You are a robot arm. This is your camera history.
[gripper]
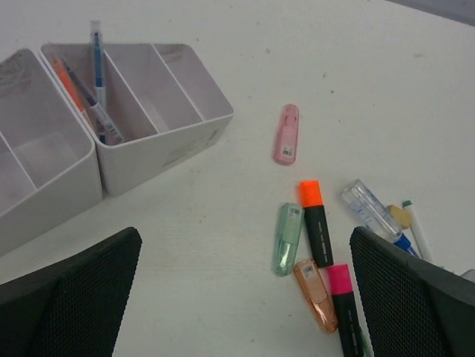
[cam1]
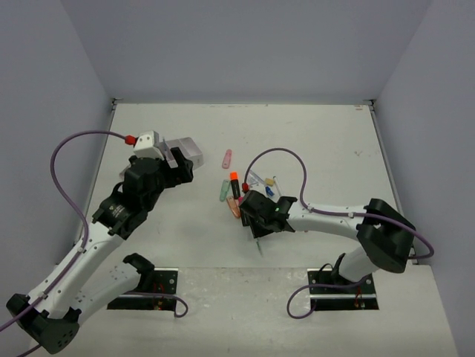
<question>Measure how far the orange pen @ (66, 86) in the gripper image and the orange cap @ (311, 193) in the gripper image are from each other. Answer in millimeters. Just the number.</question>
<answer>279</answer>
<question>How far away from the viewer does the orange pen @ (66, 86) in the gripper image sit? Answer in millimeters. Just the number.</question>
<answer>275</answer>
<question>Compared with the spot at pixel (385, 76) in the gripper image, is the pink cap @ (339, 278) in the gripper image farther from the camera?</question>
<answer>no</answer>
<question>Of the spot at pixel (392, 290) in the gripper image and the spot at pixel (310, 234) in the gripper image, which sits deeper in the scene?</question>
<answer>spot at pixel (310, 234) in the gripper image</answer>
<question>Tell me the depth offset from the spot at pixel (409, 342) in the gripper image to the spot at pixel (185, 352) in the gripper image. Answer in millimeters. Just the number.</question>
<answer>251</answer>
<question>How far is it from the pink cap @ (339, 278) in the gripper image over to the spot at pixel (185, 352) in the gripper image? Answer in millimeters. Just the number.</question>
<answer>188</answer>
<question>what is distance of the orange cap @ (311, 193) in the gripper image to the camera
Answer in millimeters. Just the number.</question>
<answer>424</answer>
